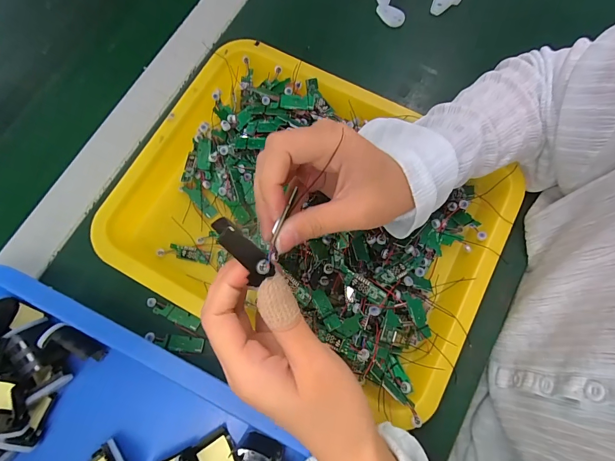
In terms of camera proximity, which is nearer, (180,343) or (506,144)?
(506,144)

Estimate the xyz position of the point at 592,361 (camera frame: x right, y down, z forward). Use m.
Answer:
(0.181, 0.083, 0.210)

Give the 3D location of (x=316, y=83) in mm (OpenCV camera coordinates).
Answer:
(9, -149, 334)

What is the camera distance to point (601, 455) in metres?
0.20

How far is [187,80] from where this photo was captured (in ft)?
1.21

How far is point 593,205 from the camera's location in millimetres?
236

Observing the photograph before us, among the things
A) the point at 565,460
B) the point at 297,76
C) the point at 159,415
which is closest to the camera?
the point at 565,460

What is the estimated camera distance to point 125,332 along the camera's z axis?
26.4 cm

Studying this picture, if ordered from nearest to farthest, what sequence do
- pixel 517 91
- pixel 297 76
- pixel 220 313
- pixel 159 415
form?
pixel 220 313 < pixel 517 91 < pixel 159 415 < pixel 297 76

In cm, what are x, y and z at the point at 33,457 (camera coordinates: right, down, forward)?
(-22.3, 18.5, 27.0)

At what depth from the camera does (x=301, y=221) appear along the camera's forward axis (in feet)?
0.61

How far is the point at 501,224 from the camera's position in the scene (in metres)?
0.29

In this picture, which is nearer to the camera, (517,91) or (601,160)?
(601,160)

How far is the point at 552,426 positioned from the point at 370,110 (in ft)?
0.97

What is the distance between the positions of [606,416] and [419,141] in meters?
0.20

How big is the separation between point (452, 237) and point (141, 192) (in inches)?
11.58

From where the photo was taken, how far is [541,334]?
0.857ft

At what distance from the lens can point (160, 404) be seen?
0.29 metres

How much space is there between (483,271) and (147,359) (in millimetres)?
284

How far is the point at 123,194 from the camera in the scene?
0.31m

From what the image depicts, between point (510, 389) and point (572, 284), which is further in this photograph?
point (510, 389)

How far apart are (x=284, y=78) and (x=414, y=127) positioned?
164 mm

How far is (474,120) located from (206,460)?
340mm
